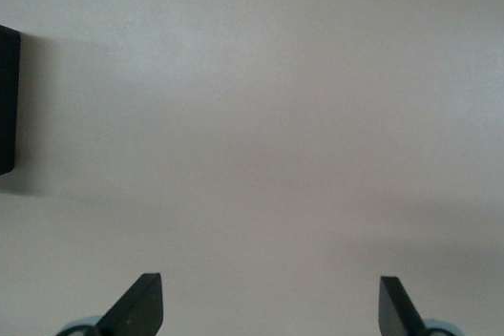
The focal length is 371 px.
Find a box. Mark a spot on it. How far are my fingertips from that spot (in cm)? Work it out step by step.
Where the fingertips would meet: pixel (274, 284), depth ~ 16.4 cm
Box: pixel (4, 102), depth ~ 54.6 cm
Ahead = object depth - fingertip depth = 54.6 - 16.4 = 38.2 cm
Right of the fingertips ~ -43.0 cm
Down from the fingertips ~ -13.1 cm
Straight-line distance = sqrt(ahead**2 + right**2 + down**2) = sqrt(38.2**2 + (-43.0)**2 + (-13.1)**2) = 59.0 cm
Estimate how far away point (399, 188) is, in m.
0.575
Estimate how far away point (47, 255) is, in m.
0.606
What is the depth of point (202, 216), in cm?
59.0
